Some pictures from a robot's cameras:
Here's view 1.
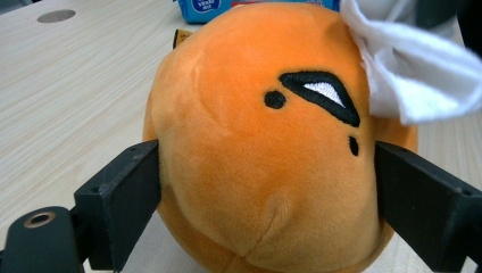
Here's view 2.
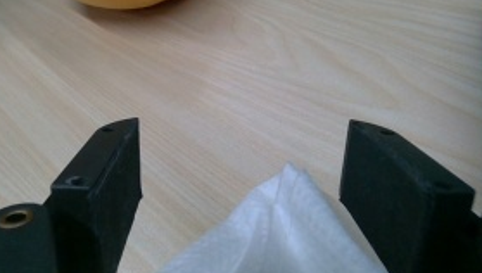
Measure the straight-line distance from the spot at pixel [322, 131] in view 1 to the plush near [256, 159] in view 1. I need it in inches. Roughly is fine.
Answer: Around 1 inch.
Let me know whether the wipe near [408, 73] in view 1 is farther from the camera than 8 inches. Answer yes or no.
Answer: No.
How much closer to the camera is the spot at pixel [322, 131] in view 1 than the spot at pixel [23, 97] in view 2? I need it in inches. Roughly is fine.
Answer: 6 inches.
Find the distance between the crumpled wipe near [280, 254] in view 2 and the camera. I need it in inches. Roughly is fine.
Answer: Around 5 inches.
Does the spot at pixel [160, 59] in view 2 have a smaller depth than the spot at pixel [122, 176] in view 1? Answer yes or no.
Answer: No.
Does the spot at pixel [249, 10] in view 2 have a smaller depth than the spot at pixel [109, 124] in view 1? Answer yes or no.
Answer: No.
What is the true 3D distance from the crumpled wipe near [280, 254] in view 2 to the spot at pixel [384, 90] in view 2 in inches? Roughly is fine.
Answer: Around 4 inches.
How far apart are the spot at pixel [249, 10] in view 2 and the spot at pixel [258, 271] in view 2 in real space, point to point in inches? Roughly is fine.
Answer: Around 7 inches.
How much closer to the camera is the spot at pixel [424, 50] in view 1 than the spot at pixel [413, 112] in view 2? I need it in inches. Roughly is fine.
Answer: 4 inches.
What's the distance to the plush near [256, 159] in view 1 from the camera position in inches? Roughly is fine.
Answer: Around 3 inches.
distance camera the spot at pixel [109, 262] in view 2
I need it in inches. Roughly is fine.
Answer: Around 3 inches.
